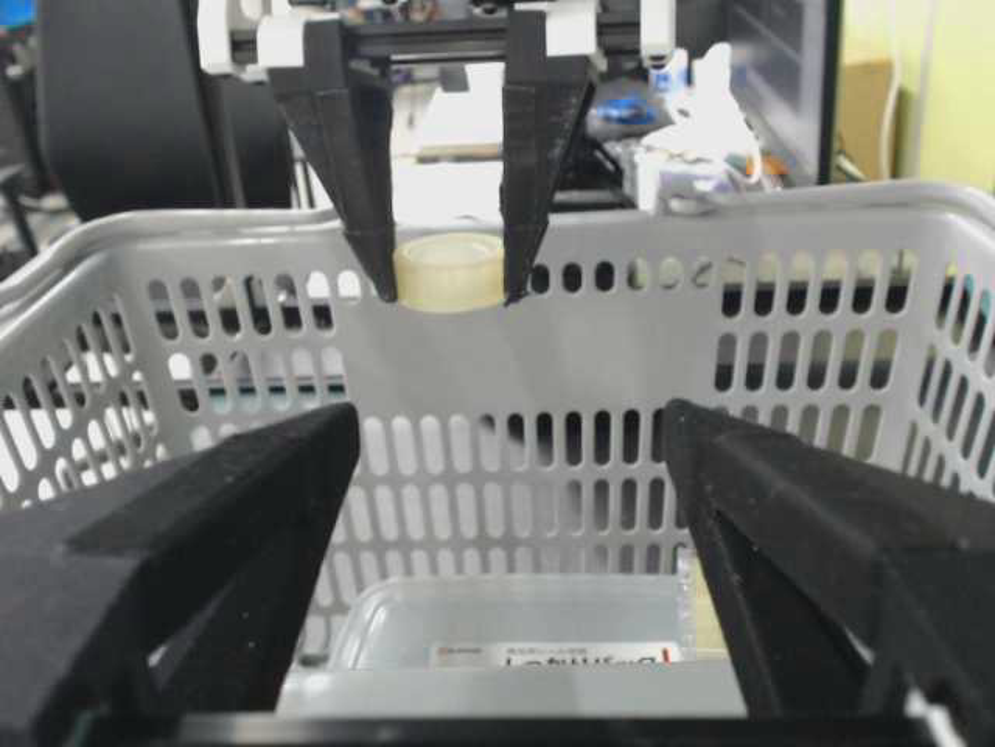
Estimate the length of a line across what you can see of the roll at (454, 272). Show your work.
Physical size ≈ 2.9 cm
Opposite edges: (397, 272), (501, 272)
Apparent size = 501 - 397 = 104 px
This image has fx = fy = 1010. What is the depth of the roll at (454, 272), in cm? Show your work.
Distance from the camera = focal length × physical size / apparent size = 1010 × 2.9 / 104 = 28.2 cm
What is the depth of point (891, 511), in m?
0.096
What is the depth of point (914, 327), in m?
0.376
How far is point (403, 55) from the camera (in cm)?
27.9
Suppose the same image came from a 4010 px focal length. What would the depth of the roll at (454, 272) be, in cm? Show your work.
Distance from the camera = focal length × physical size / apparent size = 4010 × 2.9 / 104 = 111.8 cm
